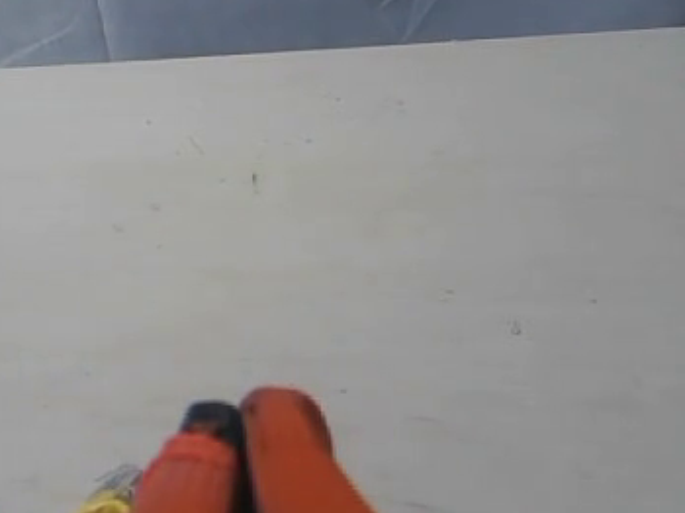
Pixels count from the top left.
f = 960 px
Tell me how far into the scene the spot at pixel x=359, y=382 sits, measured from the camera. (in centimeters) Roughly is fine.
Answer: approx. 40 cm
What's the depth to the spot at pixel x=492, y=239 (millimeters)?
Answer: approx. 475 mm
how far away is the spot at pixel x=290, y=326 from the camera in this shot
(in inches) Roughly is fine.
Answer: approx. 17 in
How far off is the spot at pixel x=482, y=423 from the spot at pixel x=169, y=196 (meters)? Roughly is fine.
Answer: approx. 0.23 m
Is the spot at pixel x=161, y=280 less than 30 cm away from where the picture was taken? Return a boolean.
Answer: false
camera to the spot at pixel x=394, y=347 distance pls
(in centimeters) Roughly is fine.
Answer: approx. 41 cm
